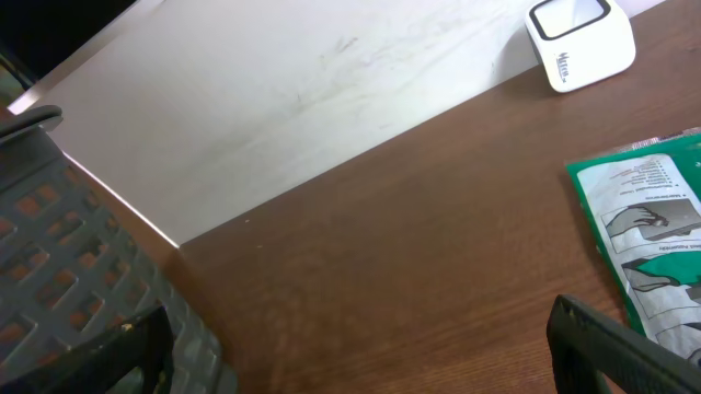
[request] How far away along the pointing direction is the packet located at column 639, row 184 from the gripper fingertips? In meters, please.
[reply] Measured along the approach axis, the fingertips are short of the packet located at column 639, row 184 by 0.171 meters.
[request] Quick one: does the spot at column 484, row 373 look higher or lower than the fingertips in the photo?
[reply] The spot at column 484, row 373 is lower in the photo.
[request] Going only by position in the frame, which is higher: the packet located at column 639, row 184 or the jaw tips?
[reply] The packet located at column 639, row 184 is higher in the frame.
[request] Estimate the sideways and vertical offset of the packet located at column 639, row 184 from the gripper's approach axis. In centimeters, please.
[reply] The in-plane displacement from the gripper axis to the packet located at column 639, row 184 amounts to 21.5 centimeters to the right and 3.5 centimeters down.
